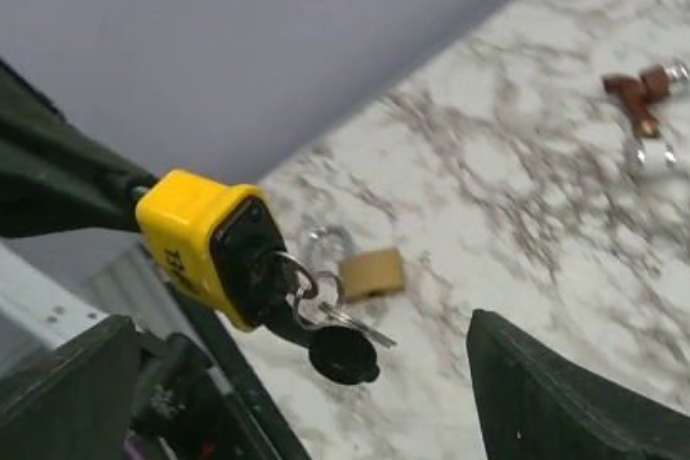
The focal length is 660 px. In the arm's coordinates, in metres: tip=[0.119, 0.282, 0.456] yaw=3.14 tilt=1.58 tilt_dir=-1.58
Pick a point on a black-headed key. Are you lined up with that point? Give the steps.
Black-headed key: at (342, 352)
Going straight down, the gripper lands: below the image
Error right in the image ≈ -0.008 m
Error up in the image ≈ 0.028 m
Image right, in the arm's axes = (cos(yaw), sin(yaw)) = (cos(3.14), sin(3.14)) = (-1.000, 0.002)
Image up, in the arm's axes = (-sin(yaw), cos(yaw)) = (-0.002, -1.000)
Move = error right × image right + error up × image up = -0.008 × (-1.000, 0.002) + 0.028 × (-0.002, -1.000) = (0.008, -0.028) m
Goal = tip + move = (0.119, 0.282) + (0.008, -0.028) = (0.127, 0.254) m
Length of the move = √(0.008² + (-0.028)²) = 0.029 m
Lined up (within 0.02 m)? 0.029 ≥ 0.02, so no
